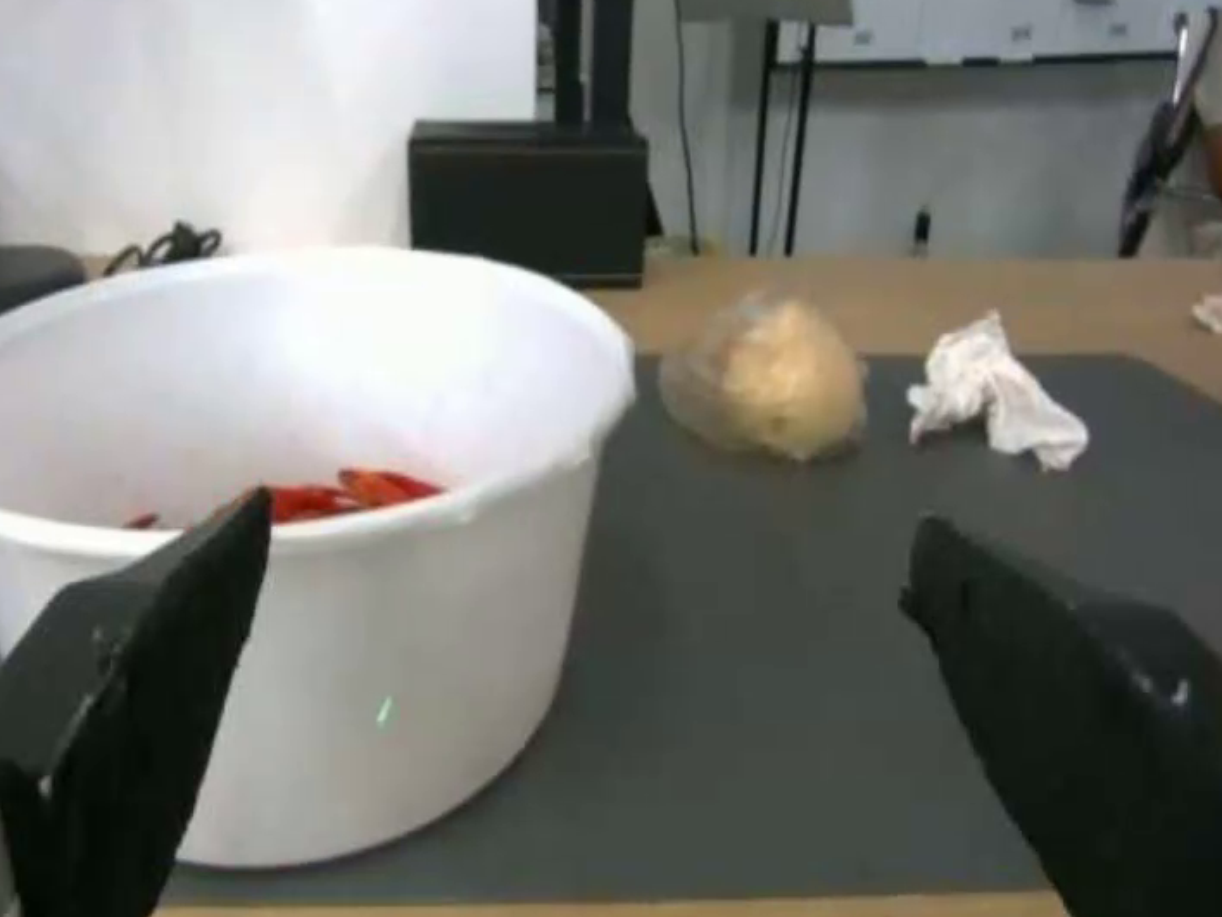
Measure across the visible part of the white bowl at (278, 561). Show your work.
Real span ~ 21.7 cm
Endpoints: (239, 257), (316, 858)
Apparent span = sqrt((316 - 239)**2 + (858 - 257)**2) = 606 px
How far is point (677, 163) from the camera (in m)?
3.03
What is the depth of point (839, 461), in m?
0.46
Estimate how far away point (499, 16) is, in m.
0.77
